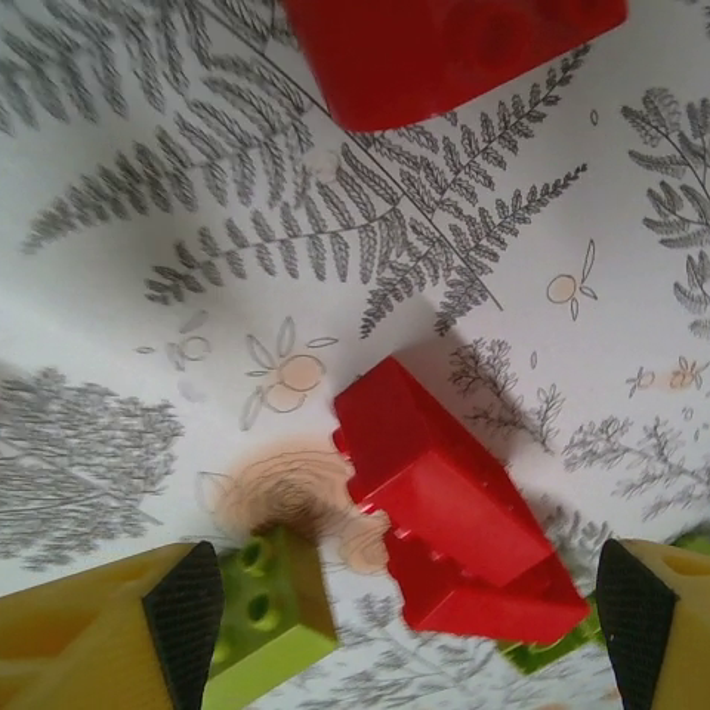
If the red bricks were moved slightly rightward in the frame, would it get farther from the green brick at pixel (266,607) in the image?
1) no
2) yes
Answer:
2) yes
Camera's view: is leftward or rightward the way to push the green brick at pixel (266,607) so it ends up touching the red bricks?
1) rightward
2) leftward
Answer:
1) rightward
